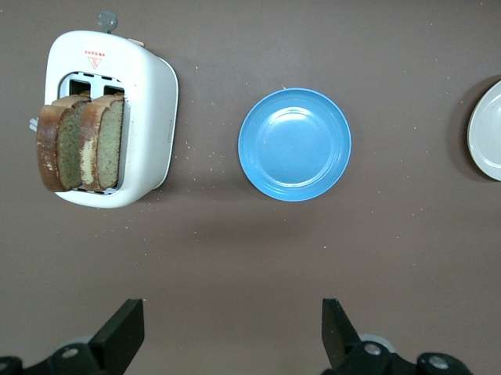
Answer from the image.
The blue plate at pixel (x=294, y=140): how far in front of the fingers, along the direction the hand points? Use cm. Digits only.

39.6

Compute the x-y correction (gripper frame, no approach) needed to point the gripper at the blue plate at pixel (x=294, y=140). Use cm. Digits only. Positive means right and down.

(8.5, -11.9)

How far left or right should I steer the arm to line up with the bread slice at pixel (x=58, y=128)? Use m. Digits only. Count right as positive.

-0.192

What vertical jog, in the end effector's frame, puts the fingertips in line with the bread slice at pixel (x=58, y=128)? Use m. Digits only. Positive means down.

-0.113

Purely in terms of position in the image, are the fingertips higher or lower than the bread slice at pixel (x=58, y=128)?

lower

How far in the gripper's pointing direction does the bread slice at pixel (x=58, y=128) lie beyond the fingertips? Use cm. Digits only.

15.7

